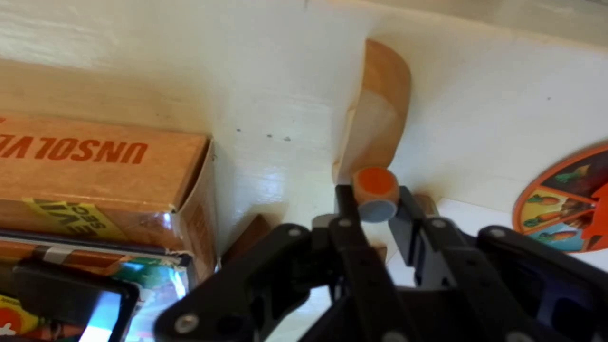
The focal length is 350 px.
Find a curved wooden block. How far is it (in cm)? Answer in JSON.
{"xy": [376, 115], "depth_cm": 14.1}
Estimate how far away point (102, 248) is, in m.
0.155
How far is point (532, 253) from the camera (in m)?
0.108
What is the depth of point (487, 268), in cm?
9.5
